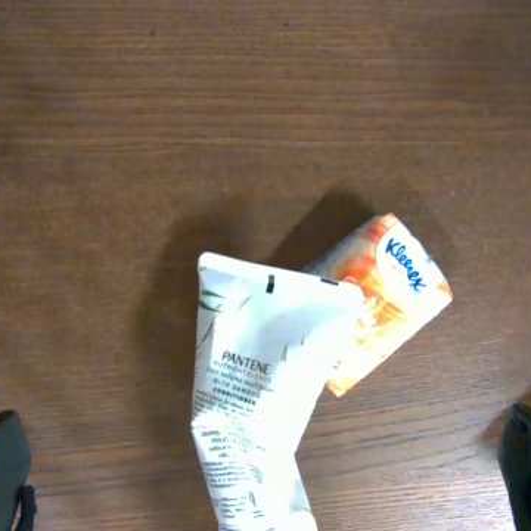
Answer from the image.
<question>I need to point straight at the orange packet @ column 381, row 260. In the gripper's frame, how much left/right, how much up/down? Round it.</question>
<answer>5 cm to the right and 2 cm down</answer>
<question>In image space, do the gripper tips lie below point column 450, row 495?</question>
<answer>no</answer>
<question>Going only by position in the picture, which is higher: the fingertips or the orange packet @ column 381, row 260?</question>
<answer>the orange packet @ column 381, row 260</answer>
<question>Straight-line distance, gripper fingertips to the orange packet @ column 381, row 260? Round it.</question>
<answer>14 cm</answer>
